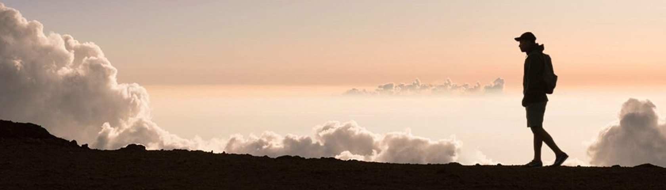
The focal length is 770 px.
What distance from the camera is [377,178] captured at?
35.1ft

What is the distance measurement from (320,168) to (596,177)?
13.1 feet

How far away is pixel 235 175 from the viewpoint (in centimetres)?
1084

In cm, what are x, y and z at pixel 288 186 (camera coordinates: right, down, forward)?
(-58, 120, 1008)

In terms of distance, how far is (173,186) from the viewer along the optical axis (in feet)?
33.0

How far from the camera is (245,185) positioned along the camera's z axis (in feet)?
33.0

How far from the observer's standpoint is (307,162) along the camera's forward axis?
1224 centimetres

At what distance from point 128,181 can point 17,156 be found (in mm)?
2968

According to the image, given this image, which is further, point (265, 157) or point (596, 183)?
point (265, 157)

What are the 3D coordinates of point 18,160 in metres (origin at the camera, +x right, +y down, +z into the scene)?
(-4.89, 1.02, 11.95)

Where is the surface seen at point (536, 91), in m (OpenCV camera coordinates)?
(3.23, -0.05, 12.20)

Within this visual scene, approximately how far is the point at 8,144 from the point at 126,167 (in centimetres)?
343

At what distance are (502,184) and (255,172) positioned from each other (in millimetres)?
3480

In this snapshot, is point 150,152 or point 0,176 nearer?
point 0,176

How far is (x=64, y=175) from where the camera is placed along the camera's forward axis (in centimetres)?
1084

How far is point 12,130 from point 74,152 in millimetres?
3315

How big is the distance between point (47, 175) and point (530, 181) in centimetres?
673

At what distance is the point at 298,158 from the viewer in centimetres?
1277

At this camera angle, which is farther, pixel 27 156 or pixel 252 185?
pixel 27 156

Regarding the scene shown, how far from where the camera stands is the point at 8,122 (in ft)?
52.5

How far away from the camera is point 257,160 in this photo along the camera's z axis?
40.8 ft
